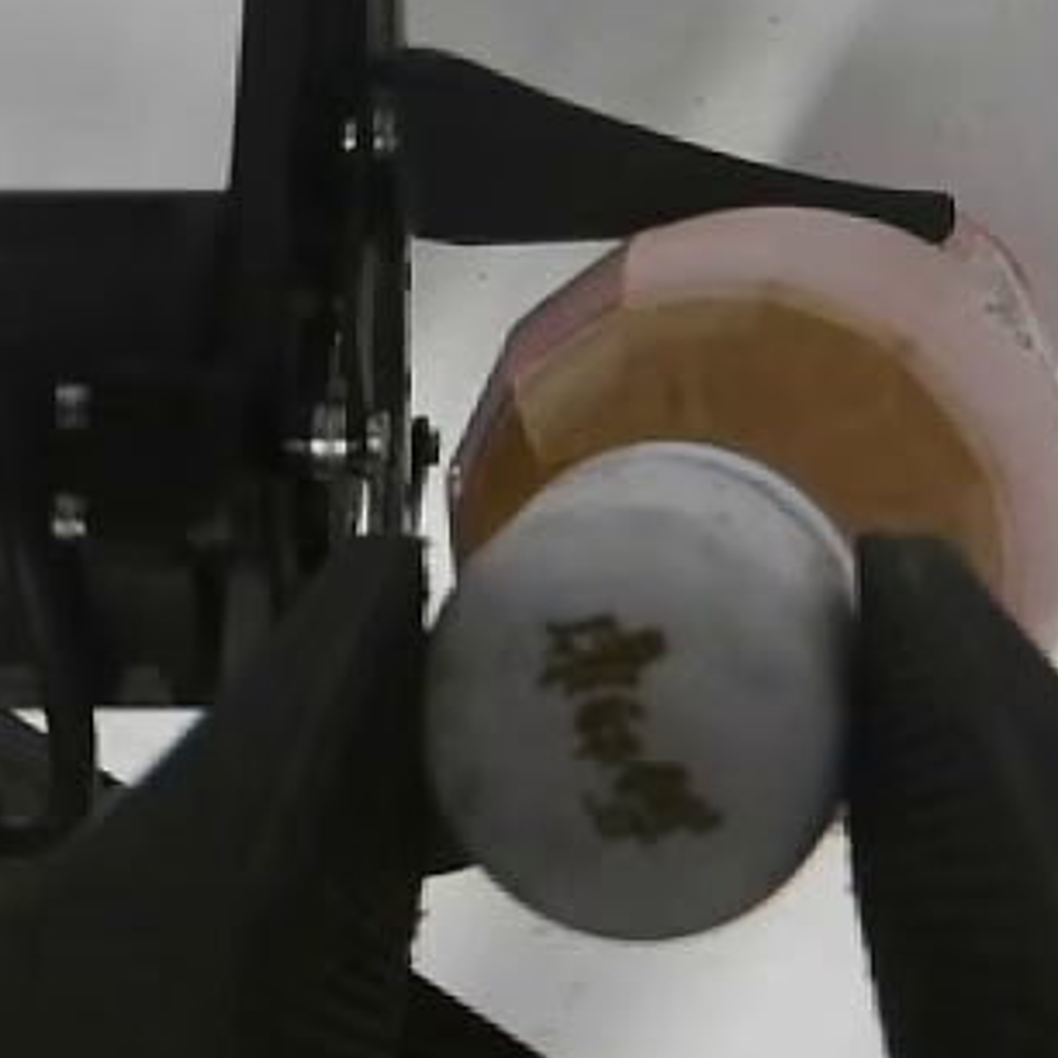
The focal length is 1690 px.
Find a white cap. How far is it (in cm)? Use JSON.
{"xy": [641, 693], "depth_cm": 10.5}
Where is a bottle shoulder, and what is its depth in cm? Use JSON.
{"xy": [931, 395], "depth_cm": 14.8}
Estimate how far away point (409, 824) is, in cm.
10.6
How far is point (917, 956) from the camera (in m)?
0.10
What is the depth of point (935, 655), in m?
0.10
